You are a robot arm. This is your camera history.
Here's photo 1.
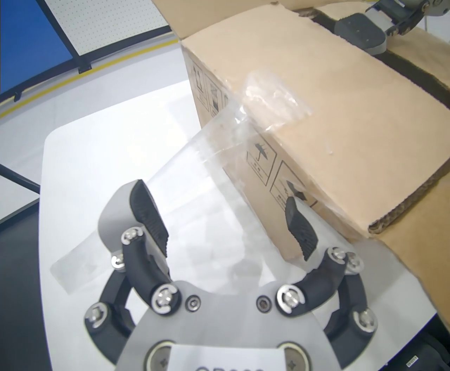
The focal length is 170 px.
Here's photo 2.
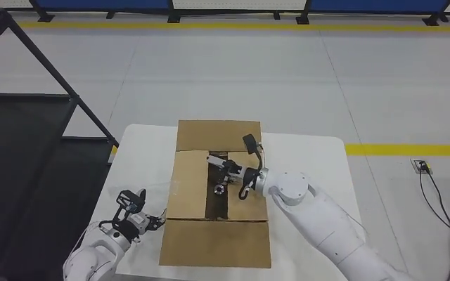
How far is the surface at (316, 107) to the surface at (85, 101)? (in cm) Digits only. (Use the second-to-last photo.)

186.2

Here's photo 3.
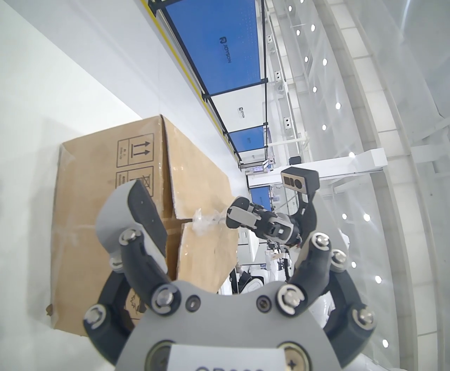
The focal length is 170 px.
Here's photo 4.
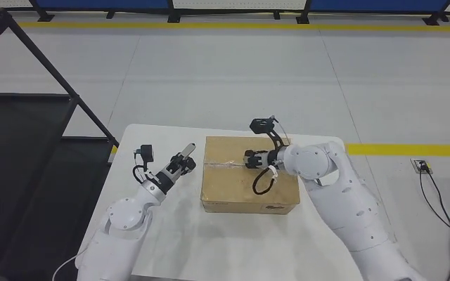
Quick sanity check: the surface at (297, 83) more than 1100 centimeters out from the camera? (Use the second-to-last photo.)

No

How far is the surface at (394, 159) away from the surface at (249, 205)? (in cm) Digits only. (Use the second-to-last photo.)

587.8

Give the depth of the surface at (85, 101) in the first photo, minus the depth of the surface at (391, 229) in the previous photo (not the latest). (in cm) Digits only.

-296.5

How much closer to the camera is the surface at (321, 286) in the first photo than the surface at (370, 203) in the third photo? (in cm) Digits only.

483.2

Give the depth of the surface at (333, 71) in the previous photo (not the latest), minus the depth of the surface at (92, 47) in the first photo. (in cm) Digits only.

395.4

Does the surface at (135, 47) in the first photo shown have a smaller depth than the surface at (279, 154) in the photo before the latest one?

Yes

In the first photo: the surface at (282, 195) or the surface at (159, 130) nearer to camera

surface at (282, 195)

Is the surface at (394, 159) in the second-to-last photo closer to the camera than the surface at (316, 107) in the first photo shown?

No

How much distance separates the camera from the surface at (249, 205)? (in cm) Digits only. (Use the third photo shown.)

29.9

